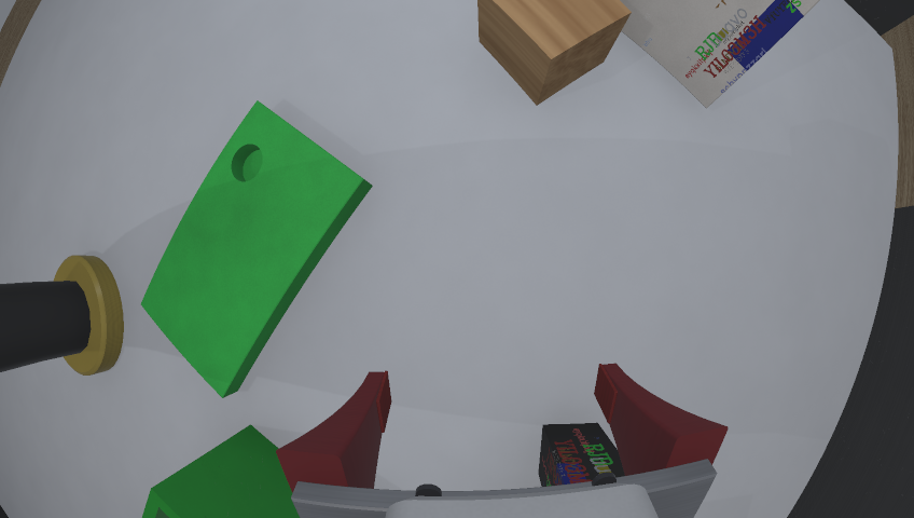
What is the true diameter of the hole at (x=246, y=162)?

approx. 21 mm

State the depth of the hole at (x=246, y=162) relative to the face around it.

approx. 12 mm

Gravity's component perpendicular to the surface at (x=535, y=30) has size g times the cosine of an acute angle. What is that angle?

approx. 1 degree

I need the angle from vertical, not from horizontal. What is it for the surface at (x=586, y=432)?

approx. 0 degrees

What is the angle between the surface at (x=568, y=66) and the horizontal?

approx. 90 degrees

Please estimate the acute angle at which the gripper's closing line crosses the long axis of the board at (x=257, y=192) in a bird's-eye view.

approx. 52 degrees

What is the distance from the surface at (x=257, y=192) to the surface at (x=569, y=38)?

approx. 166 mm

